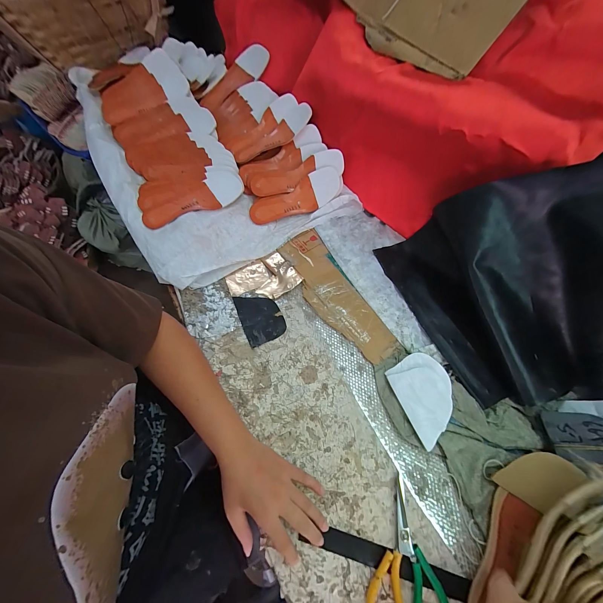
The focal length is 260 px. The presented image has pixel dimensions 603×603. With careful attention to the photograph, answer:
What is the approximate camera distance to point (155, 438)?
0.396 meters

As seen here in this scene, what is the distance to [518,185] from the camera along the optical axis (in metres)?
0.406

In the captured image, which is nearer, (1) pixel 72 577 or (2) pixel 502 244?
(1) pixel 72 577

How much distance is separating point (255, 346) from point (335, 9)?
2.422 ft

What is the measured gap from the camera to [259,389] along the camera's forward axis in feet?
1.446

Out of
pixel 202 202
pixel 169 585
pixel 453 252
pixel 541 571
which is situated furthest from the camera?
pixel 202 202

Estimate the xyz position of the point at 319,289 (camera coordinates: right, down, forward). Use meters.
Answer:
(0.038, -0.026, 0.541)

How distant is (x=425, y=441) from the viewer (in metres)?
0.412

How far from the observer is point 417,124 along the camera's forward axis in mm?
490

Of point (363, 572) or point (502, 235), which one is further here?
point (502, 235)

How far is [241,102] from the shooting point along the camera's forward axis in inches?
29.59

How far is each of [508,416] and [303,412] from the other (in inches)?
14.02

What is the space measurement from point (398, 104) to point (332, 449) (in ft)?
2.105

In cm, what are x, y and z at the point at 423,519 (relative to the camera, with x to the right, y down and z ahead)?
(18.2, 32.4, 37.9)

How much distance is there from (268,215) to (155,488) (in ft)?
1.811

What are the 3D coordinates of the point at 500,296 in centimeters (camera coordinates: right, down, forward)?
(35.4, -0.8, 45.4)

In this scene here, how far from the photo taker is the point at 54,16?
67.8 centimetres

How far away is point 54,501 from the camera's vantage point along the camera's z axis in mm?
189

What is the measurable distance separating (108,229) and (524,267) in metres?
1.378

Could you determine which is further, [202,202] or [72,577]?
[202,202]

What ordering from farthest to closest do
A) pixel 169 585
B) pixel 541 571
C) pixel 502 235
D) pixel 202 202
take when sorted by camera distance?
pixel 202 202 → pixel 502 235 → pixel 169 585 → pixel 541 571

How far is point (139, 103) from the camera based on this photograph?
0.719 metres

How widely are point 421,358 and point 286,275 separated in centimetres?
31.2
